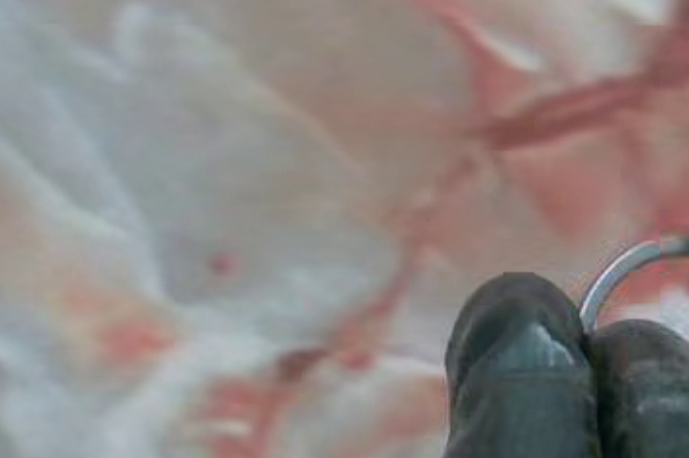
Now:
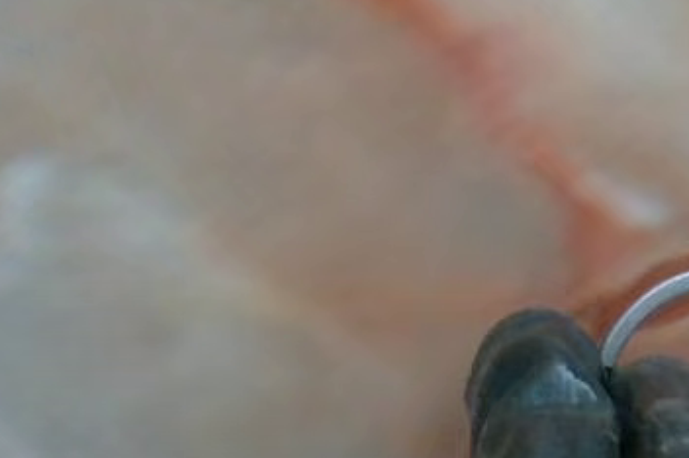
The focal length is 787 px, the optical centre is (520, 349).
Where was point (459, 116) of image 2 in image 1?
out of view
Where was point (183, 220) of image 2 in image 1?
[225, 47]
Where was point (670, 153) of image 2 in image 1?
[541, 17]
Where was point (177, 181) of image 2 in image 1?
[221, 21]
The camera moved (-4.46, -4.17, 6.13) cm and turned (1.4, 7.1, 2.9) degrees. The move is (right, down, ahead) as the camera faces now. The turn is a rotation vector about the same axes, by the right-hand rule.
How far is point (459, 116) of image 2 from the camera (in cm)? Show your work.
Same point in image 1: out of view, so can't triangulate
Estimated depth ~ 11.1 cm
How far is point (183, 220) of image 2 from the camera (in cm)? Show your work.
Same point in image 1: (225, 47)
Lens distortion: small
Without the rotation = (225, 47) rotated by (-1.4, -7.1, -2.9) degrees = (96, 71)
Disparity in y = 71 - 220 = -149 px
Pixels from centre = 71 - 349 = -278 px
Depth = (focal length * move down - pixels from centre * move ahead) / disparity = (787 * (-4.17) - (-278) * 6.13) / (-149) = (-3281.79 - (-1704.14)) / (-149) = -1577.65 / (-149) = 10.6 cm
